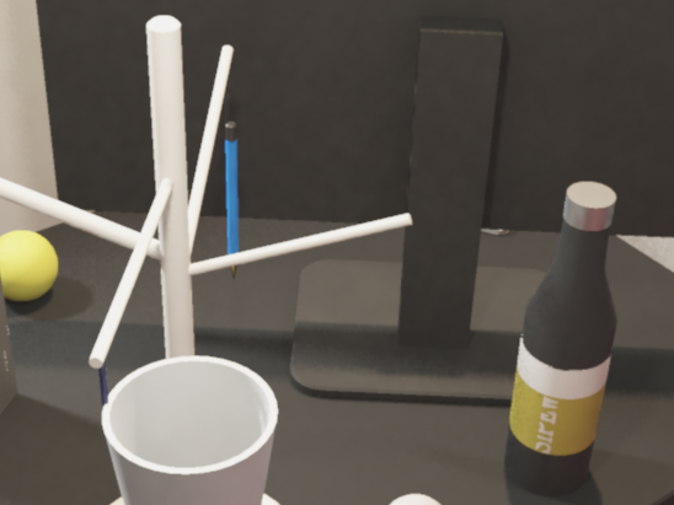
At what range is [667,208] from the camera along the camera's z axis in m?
0.982

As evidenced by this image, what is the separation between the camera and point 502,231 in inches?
46.44

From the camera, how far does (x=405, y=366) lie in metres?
1.014

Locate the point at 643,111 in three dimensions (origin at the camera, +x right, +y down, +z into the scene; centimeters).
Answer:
(21.8, -10.1, 93.7)

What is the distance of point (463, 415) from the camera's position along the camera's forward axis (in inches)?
38.75

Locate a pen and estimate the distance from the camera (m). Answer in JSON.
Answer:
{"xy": [231, 191], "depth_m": 0.876}

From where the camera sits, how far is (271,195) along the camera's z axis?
99.0cm

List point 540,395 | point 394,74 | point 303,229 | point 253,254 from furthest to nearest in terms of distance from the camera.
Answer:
point 303,229 → point 394,74 → point 540,395 → point 253,254

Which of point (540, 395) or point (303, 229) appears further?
point (303, 229)

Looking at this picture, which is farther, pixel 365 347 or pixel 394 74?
pixel 365 347

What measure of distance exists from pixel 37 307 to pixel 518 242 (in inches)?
16.57

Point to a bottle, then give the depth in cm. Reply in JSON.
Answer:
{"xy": [565, 353], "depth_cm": 84.5}

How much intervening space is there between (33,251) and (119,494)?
9.45 inches

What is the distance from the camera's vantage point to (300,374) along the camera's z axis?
100.3 centimetres

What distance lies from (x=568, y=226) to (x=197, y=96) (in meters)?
0.291

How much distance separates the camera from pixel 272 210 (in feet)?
3.273

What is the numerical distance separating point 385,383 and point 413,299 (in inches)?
2.69

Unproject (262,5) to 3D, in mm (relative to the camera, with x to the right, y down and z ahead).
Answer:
(-51, -169, 902)

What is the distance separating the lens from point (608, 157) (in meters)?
0.960
